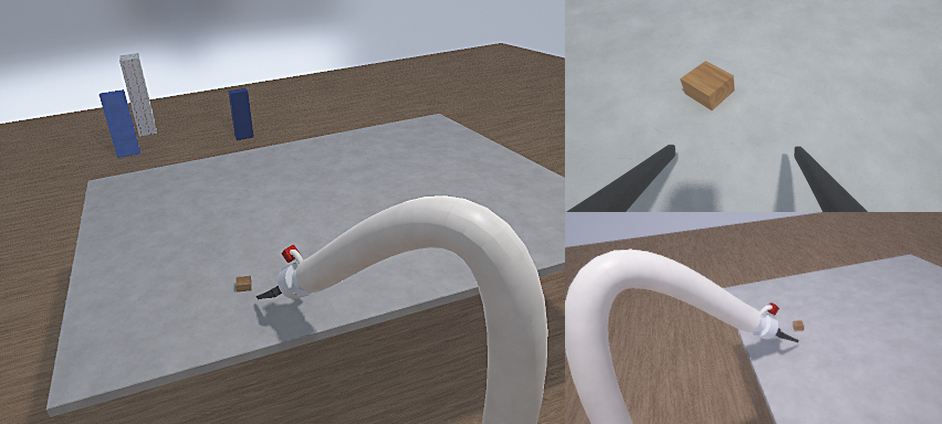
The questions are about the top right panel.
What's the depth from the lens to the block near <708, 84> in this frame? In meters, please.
Around 0.198 m.
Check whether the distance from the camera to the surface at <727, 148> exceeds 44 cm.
no
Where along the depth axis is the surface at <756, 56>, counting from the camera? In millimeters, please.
Around 265 mm.
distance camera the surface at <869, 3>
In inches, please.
Roughly 14.9 in from the viewpoint.
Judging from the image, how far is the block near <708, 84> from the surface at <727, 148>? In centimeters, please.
It's about 6.4 cm.
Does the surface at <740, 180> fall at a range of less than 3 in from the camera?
no
